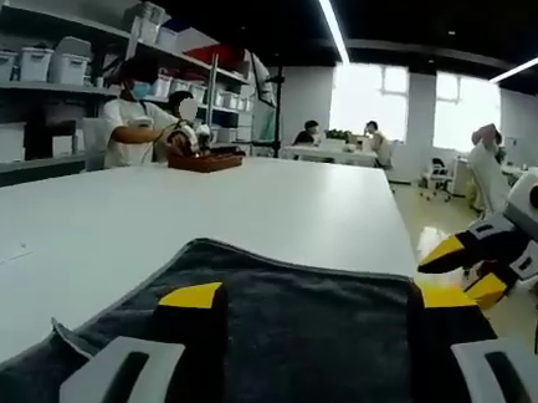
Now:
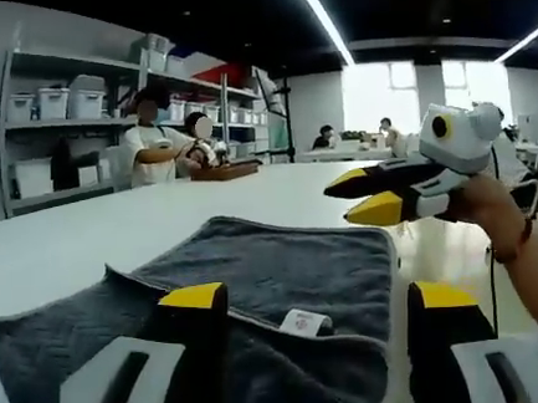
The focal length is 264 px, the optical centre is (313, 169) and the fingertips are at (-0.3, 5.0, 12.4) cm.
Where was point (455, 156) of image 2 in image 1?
out of view
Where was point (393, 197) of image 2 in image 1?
[498, 282]
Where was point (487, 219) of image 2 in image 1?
out of view
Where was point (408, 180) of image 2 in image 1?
[498, 252]
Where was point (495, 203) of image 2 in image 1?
out of view
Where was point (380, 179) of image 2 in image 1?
[472, 249]
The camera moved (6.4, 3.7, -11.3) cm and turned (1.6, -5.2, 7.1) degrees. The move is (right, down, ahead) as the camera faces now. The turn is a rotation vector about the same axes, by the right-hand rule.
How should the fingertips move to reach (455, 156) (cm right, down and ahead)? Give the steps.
In image 1: out of view, so can't triangulate
Estimated depth ~ 23.8 cm
Right of the camera ~ 14.3 cm
Down from the camera ~ -1.3 cm
Offset = (right, down, depth) - fingertips = (14.3, -1.3, 23.8) - (-0.3, 5.0, 12.4) = (14.6, -6.3, 11.4) cm
Between the fingers? no
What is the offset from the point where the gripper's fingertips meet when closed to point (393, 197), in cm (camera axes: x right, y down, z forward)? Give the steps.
In image 1: (498, 282)
Lens distortion: too large to triangulate
Estimated depth ~ 22.0 cm
Right of the camera ~ 6.9 cm
Down from the camera ~ 2.4 cm
Offset = (right, down, depth) - fingertips = (6.9, 2.4, 22.0) - (-0.3, 5.0, 12.4) = (7.2, -2.6, 9.6) cm
Between the fingers? no
